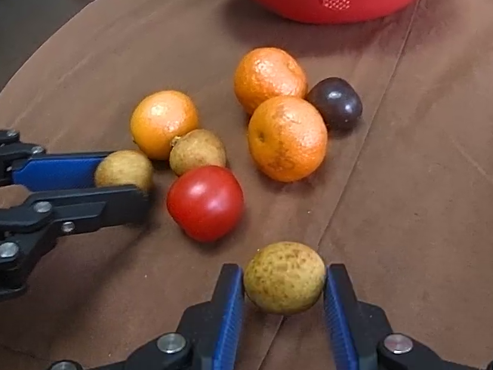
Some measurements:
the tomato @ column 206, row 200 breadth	1.2 inches.
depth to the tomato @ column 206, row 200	5.7 inches.
